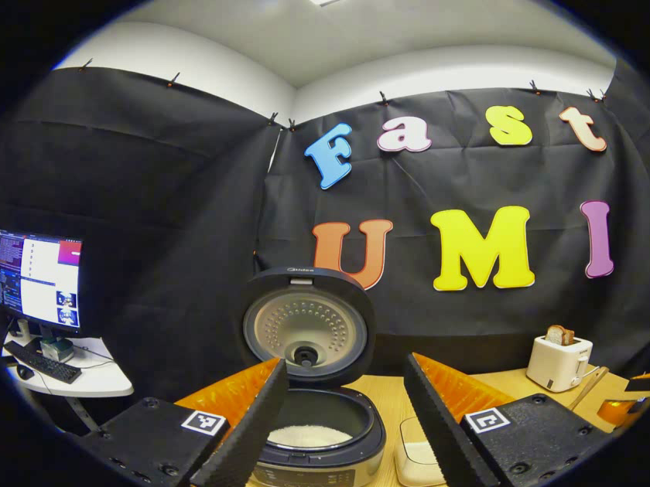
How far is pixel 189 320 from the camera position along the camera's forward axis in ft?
2.633

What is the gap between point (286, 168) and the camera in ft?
3.802

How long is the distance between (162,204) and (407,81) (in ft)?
5.154

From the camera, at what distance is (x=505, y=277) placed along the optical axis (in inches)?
22.96

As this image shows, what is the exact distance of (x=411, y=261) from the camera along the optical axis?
772mm

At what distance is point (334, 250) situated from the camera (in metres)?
0.933

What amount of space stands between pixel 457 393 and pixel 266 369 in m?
0.106

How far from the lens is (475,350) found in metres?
0.595

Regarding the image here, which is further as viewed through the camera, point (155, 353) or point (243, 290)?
point (155, 353)

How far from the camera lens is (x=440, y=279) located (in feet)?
2.308

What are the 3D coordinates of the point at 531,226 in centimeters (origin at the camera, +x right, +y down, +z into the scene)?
(62.2, -6.9, 55.0)

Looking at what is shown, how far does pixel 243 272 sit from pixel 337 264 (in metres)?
0.421

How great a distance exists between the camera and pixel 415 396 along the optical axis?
10.5 centimetres

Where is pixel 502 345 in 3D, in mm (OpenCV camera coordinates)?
(544, 359, 551)

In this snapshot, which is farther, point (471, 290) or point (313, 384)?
point (471, 290)

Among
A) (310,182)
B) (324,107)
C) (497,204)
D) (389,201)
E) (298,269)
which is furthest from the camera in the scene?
(324,107)

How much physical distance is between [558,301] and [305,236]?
97.2 cm
